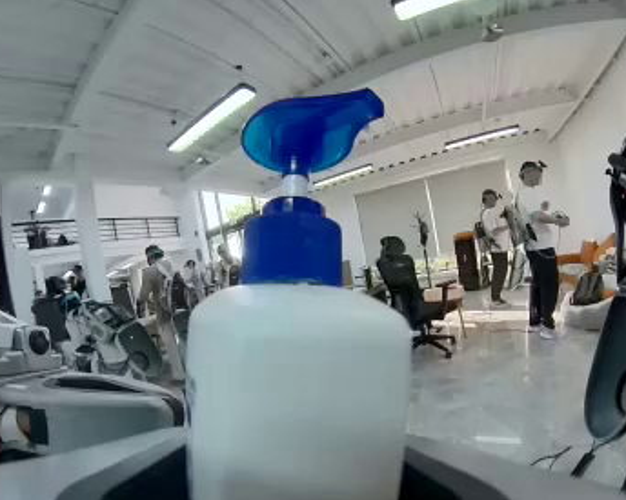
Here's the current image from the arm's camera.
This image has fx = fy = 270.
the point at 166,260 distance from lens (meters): 2.82
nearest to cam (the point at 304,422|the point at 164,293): point at 304,422
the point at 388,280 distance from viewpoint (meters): 2.59
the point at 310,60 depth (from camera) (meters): 2.41
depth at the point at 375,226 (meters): 5.86
